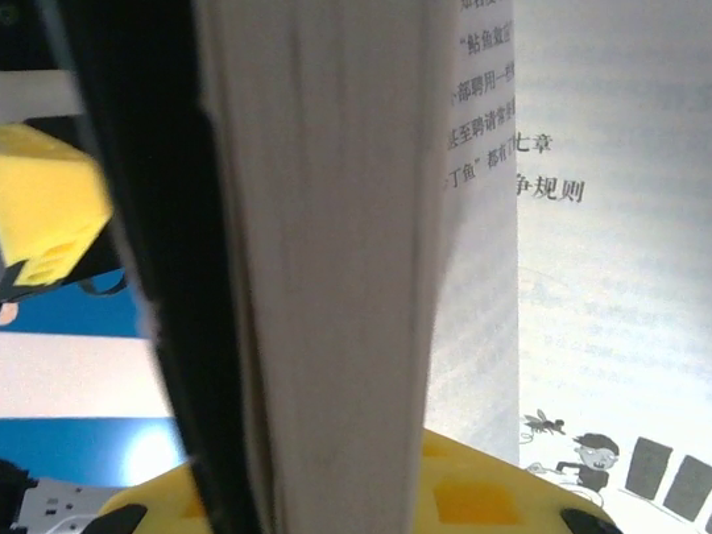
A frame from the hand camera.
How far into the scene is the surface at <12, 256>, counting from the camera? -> 5.9 inches
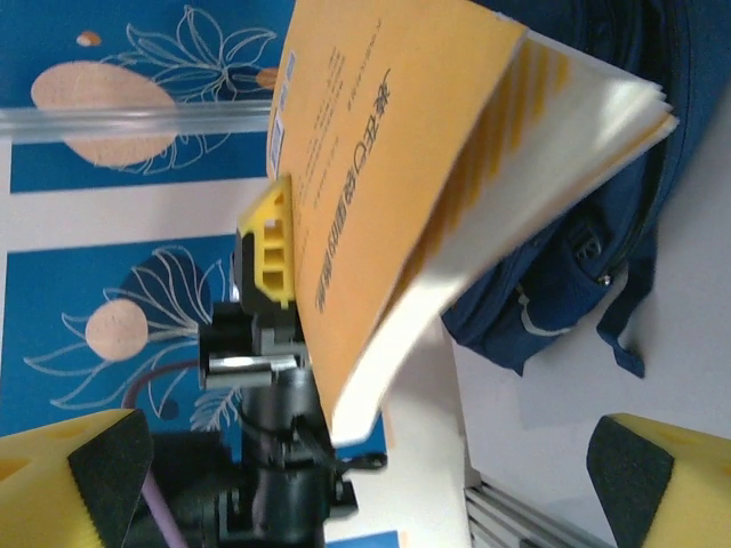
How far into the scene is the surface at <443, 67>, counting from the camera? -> 3.9 inches
